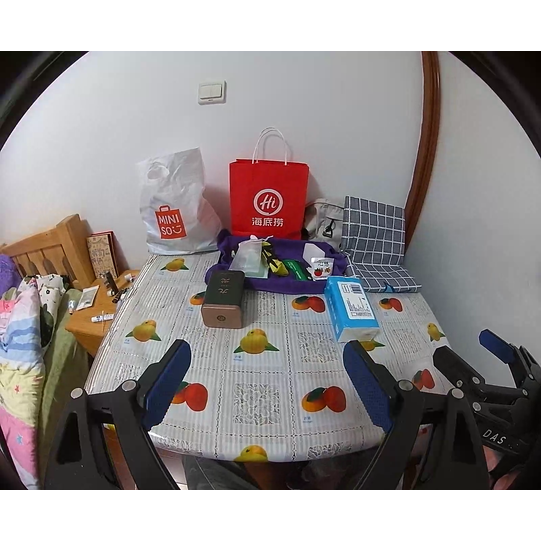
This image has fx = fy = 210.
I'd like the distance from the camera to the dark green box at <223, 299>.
Around 40.8 cm.

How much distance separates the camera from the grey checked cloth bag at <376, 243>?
Around 61.3 cm.

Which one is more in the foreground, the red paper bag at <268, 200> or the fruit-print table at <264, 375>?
The fruit-print table.

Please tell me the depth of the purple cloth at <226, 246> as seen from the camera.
Around 61.4 cm.

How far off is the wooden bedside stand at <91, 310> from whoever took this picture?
Around 61.1 cm.

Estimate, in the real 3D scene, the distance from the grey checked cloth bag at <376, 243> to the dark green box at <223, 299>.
Around 51.8 cm.

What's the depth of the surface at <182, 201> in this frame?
Around 47.9 cm.

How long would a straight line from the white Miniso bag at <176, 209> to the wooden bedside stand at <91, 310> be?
Around 57.3 cm.

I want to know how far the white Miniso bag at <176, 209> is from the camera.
Around 48.7 cm.

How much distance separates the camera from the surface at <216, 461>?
Around 24.5 cm.

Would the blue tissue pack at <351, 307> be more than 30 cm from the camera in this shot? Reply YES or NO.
YES.

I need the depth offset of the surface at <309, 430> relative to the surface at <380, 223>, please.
Around -31.5 cm.

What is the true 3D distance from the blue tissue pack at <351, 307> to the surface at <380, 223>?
Around 36.0 cm.

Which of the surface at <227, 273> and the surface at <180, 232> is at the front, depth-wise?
The surface at <227, 273>.

